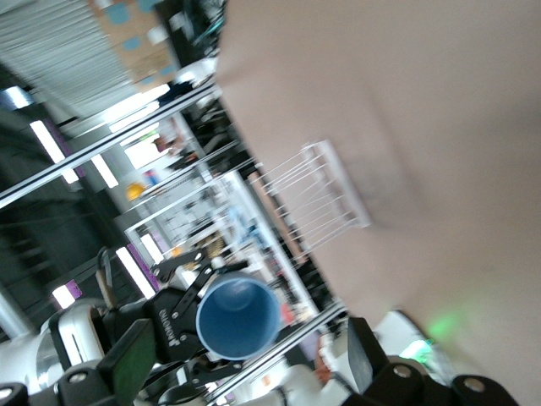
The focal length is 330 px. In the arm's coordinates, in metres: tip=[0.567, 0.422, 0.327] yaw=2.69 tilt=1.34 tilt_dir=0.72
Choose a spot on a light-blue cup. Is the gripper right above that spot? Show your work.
Light-blue cup: pixel (228, 337)
Spot straight below the gripper: right of the image
Offset right in the image ≈ -0.005 m
Offset up in the image ≈ -0.162 m
Image right, in the arm's axes = (cos(yaw), sin(yaw)) = (cos(2.69), sin(2.69)) = (-0.900, 0.436)
Image up, in the arm's axes = (-sin(yaw), cos(yaw)) = (-0.436, -0.900)
Move = offset right · image right + offset up · image up = -0.005 · (-0.900, 0.436) + (-0.162) · (-0.436, -0.900) = (0.075, 0.144) m
New position = tip + move = (0.567, 0.422) + (0.075, 0.144) = (0.642, 0.566) m
Distance to move = √(0.075² + 0.144²) = 0.162 m
Lined up (within 0.02 m)? 0.162 ≥ 0.02, so no
